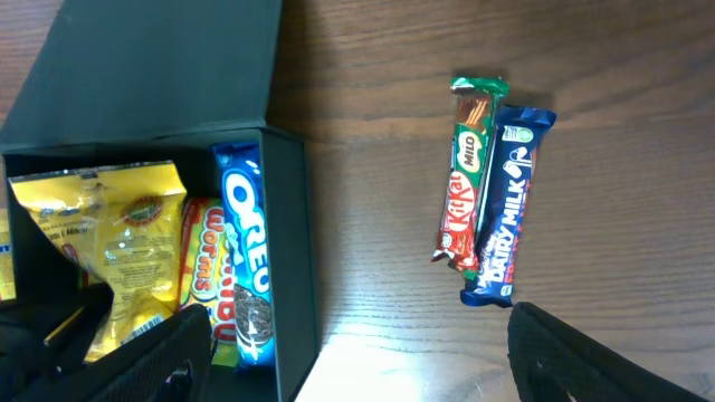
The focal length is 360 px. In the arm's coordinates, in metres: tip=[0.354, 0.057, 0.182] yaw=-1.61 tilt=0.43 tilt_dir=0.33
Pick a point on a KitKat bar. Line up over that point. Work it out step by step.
KitKat bar: pixel (480, 93)
Where the gripper would land: (396, 237)
Offset right in the image ~ 0.059 m
Offset up in the image ~ 0.104 m
Image right, in the arm's axes = (cos(yaw), sin(yaw)) = (cos(-1.61), sin(-1.61)) = (-0.039, -0.999)
Image up, in the arm's axes = (-sin(yaw), cos(yaw)) = (0.999, -0.039)
Move = offset right * image right + offset up * image up = 0.059 * (-0.039, -0.999) + 0.104 * (0.999, -0.039) = (0.102, -0.063) m
Goal = tip + move = (0.354, 0.057) + (0.102, -0.063) = (0.456, -0.006) m
Distance to move = sqrt(0.102**2 + (-0.063)**2) = 0.120 m
Lined up already (within 0.02 m)? 0.120 >= 0.02, so no
